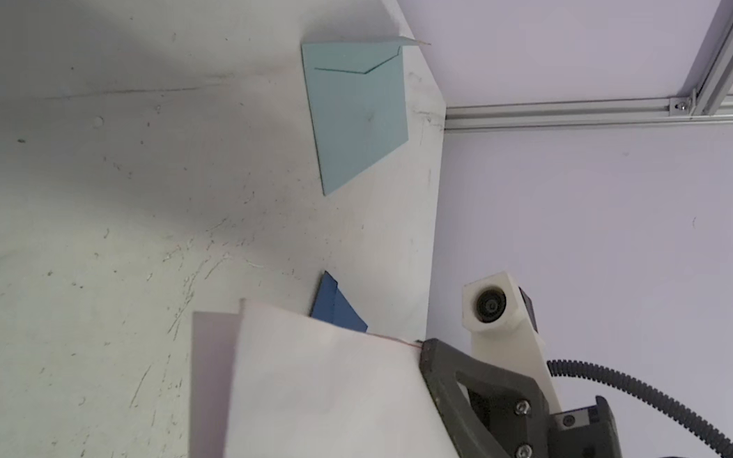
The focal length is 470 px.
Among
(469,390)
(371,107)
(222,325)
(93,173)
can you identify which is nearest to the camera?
(222,325)

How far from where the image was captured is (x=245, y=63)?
0.320 metres

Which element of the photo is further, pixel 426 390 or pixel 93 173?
pixel 93 173

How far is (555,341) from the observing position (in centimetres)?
66.4

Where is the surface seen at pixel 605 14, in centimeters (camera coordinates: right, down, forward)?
(28.6, -23.9, 53.7)

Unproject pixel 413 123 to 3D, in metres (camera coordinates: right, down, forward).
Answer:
(0.066, -0.127, 0.619)

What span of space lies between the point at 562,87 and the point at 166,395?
2.147 ft

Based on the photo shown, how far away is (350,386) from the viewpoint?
132 millimetres

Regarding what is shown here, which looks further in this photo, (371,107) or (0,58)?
(371,107)

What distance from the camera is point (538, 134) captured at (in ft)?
2.493

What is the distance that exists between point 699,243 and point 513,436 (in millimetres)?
609

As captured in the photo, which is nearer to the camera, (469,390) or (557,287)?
(469,390)

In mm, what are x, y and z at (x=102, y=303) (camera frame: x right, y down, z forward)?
(-115, 32, 231)

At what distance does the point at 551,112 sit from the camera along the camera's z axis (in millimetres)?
740

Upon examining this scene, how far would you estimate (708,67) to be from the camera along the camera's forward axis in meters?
0.569

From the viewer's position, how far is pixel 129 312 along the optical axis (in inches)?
9.55

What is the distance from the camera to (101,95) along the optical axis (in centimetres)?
23.1

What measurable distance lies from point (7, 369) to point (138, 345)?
5.6 cm

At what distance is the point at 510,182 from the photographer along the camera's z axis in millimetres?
757

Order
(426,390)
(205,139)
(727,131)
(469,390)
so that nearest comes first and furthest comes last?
(426,390), (469,390), (205,139), (727,131)

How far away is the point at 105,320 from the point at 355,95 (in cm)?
29.8

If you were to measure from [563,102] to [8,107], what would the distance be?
709 mm

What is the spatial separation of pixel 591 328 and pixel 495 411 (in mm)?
532
